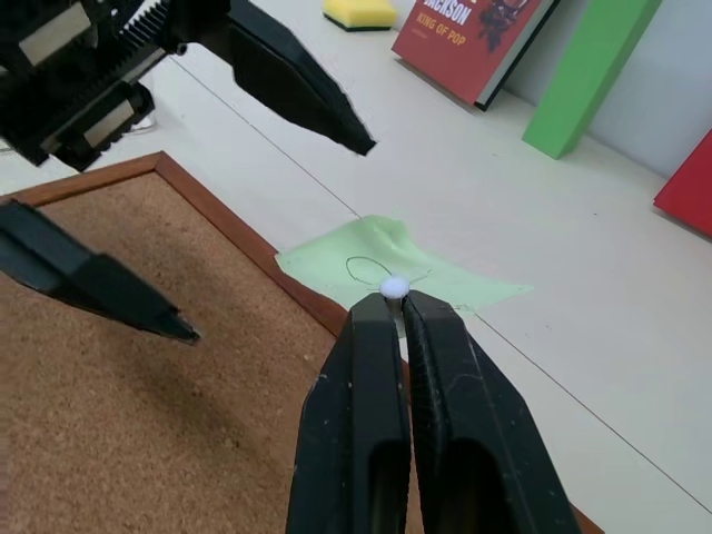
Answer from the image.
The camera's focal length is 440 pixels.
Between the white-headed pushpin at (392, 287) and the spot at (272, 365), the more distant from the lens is the spot at (272, 365).
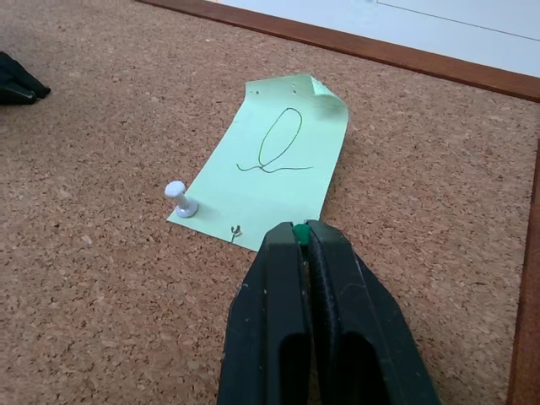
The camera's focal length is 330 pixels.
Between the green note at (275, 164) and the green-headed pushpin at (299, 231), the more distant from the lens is the green note.
